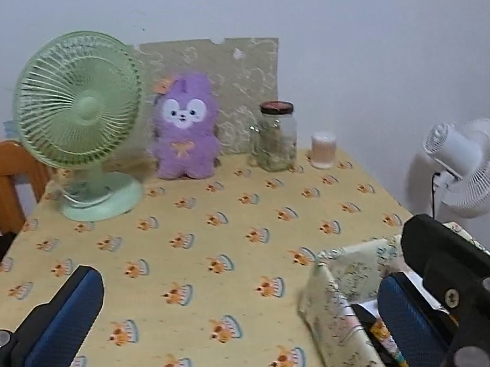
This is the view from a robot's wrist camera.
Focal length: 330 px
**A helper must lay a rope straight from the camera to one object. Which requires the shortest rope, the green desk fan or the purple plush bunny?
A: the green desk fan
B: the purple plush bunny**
A

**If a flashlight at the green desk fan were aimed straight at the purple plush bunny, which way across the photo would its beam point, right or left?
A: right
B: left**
A

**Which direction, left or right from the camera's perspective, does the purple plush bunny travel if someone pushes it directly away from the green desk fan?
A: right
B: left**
A

